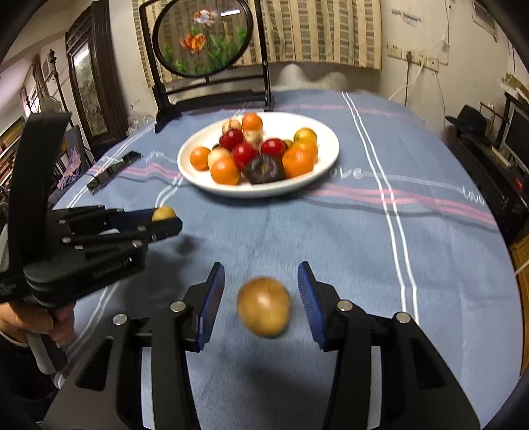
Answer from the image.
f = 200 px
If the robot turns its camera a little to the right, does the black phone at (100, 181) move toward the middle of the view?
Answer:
no
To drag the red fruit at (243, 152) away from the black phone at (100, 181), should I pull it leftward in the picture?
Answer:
no
